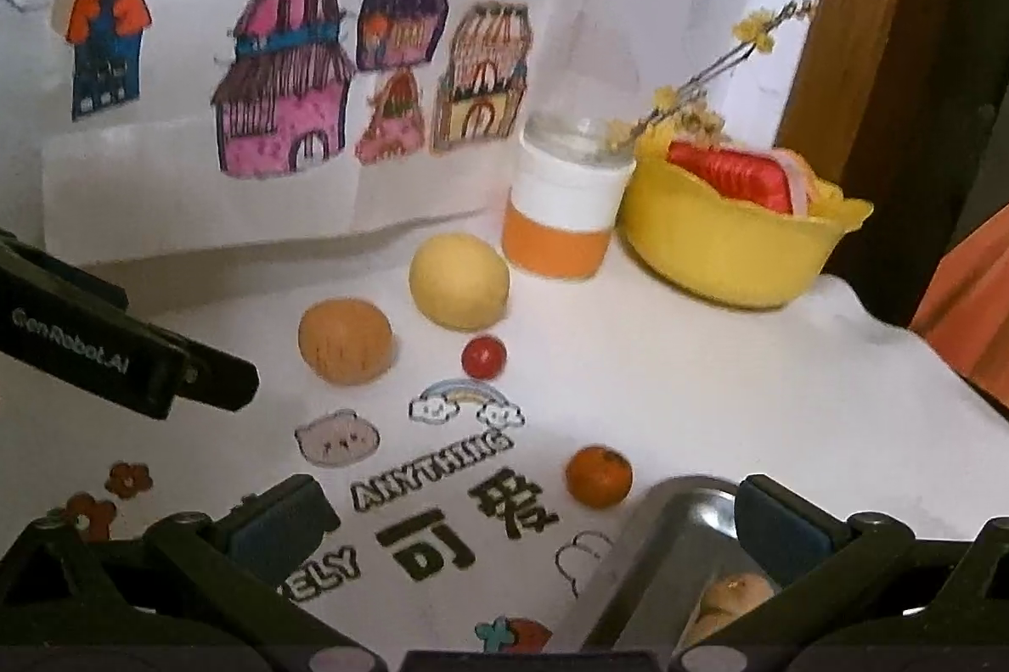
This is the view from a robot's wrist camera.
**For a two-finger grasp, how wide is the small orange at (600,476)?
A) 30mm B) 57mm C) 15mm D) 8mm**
A

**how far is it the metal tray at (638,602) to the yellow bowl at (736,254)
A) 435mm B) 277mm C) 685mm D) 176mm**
B

